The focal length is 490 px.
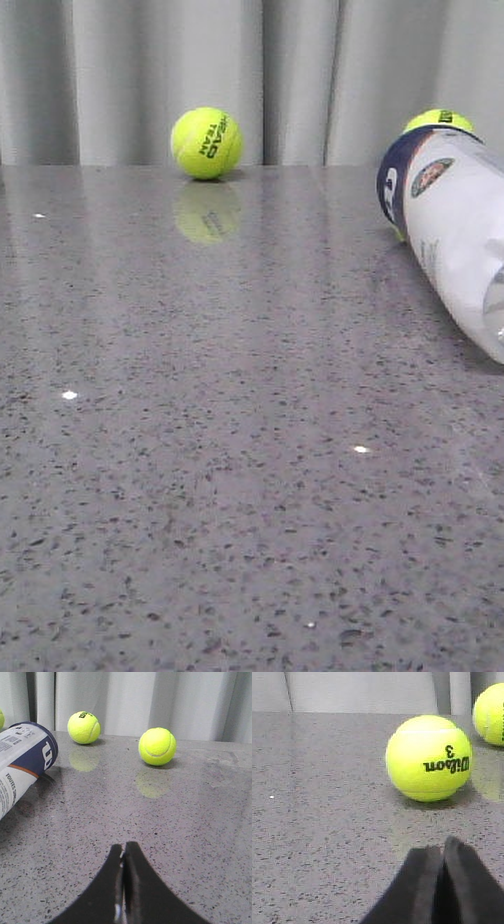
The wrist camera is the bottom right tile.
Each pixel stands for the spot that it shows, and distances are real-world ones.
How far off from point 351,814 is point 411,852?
265 mm

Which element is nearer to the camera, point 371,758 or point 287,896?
point 287,896

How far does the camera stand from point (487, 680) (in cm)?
63.0

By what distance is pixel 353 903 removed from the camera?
0.912 ft

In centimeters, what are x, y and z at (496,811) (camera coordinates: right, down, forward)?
(9.0, 1.1, 36.9)

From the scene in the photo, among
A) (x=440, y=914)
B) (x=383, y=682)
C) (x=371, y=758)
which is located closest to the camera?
(x=440, y=914)

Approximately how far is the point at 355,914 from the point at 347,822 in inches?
4.31

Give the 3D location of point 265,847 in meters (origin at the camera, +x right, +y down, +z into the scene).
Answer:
(-0.074, 0.032, 0.342)

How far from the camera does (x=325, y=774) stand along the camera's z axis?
46.0cm

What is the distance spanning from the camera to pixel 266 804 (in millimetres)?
407

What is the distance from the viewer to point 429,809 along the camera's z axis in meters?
0.380

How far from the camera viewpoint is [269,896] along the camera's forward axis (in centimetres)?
29.0

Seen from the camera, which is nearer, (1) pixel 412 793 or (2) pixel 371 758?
(1) pixel 412 793

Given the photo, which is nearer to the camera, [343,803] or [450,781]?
[450,781]

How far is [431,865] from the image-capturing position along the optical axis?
10.7 cm

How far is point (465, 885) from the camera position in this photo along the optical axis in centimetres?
9.6

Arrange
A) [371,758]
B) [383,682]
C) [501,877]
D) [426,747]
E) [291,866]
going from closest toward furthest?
[501,877]
[291,866]
[426,747]
[371,758]
[383,682]

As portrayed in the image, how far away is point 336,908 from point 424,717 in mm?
168

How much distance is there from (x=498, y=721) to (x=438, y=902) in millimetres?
403

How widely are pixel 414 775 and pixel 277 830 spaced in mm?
105

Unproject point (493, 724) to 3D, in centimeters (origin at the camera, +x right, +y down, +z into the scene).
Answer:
(11.6, -7.4, 48.1)

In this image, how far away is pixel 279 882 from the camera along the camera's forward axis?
0.991 feet

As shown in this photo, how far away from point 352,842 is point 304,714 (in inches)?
14.46
